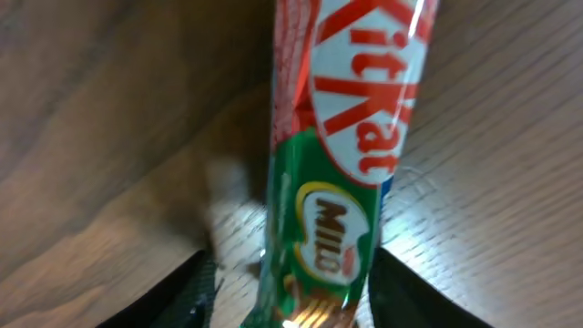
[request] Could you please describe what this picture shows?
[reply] A red and green KitKat Milo bar in its wrapper is in front of a brown wood-grained surface, with the dark tips of a gripper at the bottom edge.
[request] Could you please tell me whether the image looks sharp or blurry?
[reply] Somewhat blurry
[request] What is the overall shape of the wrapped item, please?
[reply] Long and narrow
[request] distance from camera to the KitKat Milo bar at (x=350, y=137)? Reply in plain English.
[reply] The depth of the KitKat Milo bar at (x=350, y=137) is 5.4 centimeters.
